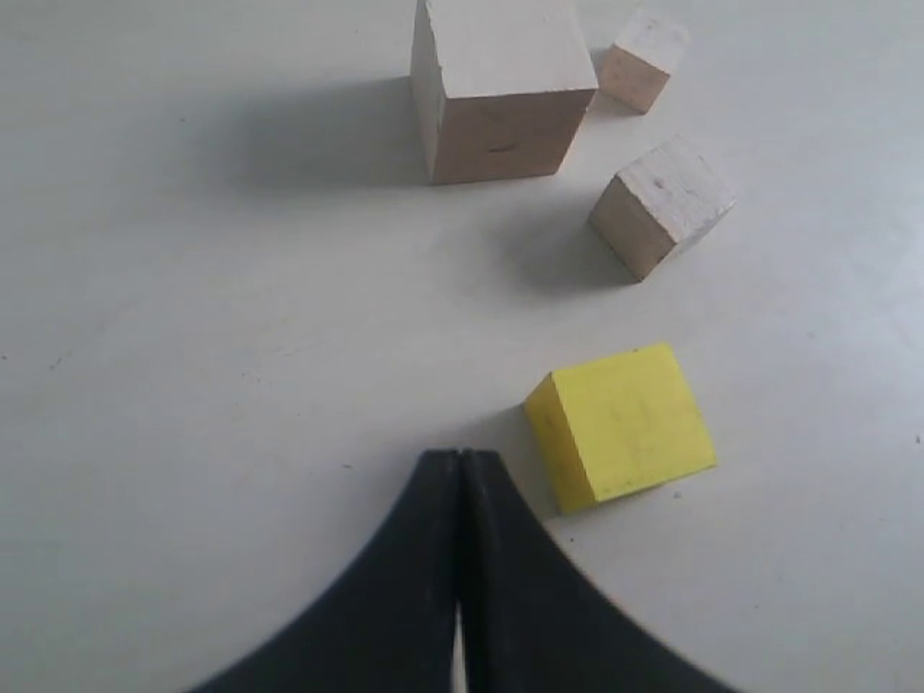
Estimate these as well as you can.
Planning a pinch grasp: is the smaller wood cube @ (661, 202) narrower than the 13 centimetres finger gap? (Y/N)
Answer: Y
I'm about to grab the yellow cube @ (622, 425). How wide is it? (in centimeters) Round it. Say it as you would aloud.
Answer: eight centimetres
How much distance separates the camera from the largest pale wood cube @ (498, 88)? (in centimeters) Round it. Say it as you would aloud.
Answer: thirty-four centimetres
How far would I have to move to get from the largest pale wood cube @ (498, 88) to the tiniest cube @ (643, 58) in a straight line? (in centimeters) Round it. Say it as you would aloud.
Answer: thirteen centimetres
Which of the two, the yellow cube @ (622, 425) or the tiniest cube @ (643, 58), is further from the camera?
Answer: the tiniest cube
